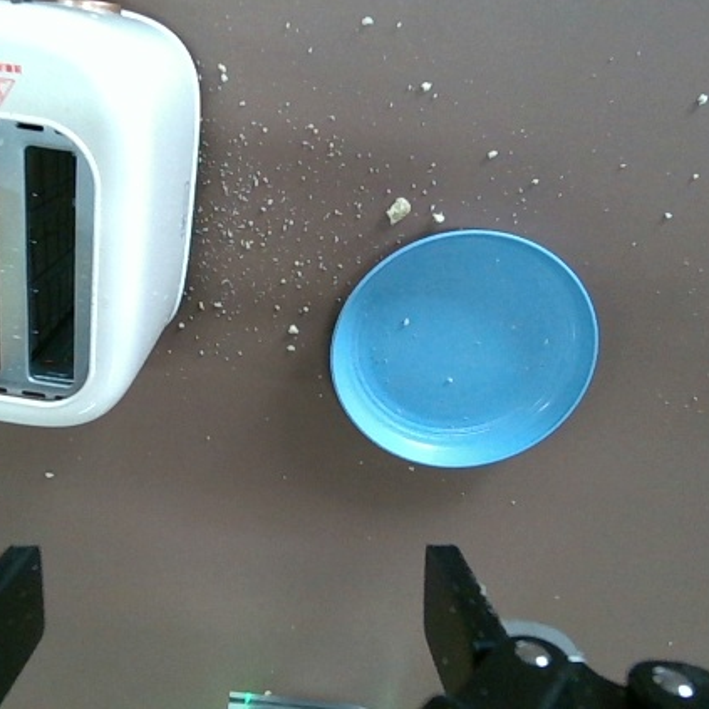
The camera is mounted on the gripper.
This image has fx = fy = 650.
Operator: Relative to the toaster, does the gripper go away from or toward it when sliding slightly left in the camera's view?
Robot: Toward.
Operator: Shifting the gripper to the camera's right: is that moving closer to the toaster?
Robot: No.
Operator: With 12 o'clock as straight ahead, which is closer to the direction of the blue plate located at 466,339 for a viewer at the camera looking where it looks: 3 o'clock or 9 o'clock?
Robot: 3 o'clock.
